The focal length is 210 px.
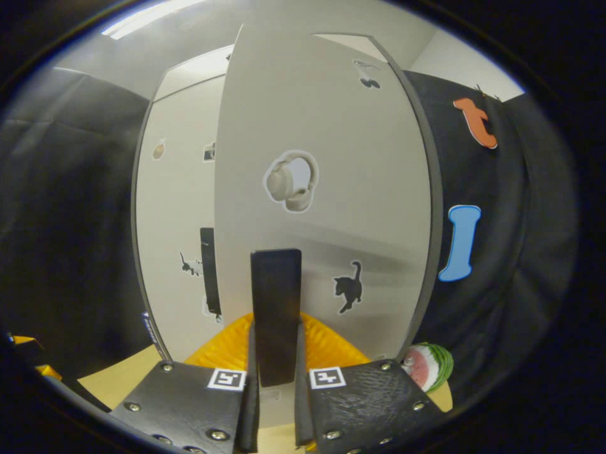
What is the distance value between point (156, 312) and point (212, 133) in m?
0.43

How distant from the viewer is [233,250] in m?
0.14

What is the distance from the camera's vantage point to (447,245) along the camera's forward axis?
0.57 m

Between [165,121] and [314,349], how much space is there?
0.46 meters

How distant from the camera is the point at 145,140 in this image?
28.9 cm

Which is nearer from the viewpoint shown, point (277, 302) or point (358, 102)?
point (277, 302)

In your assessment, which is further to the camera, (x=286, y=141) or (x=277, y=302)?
(x=286, y=141)

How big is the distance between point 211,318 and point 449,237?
0.73 metres

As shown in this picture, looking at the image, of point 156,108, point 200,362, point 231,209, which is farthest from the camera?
point 156,108

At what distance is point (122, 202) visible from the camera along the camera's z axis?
0.61 metres

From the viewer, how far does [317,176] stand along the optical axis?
0.16m

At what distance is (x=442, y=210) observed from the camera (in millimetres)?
220

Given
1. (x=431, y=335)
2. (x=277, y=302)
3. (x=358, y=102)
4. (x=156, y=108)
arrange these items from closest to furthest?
(x=277, y=302)
(x=358, y=102)
(x=156, y=108)
(x=431, y=335)

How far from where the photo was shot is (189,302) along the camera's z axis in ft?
1.01

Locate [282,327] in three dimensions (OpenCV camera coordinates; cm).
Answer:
(-1.1, 7.2, 11.4)

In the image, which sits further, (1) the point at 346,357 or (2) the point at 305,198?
(2) the point at 305,198

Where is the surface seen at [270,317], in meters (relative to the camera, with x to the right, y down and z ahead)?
(-0.019, 0.063, 0.112)

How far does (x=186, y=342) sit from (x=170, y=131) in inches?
19.95

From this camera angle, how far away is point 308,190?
0.16 metres

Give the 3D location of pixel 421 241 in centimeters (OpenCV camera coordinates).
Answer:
(13.7, 1.8, 20.3)

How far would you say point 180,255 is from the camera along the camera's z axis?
298 millimetres

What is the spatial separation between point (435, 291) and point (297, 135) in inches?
30.00

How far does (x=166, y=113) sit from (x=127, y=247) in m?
0.71
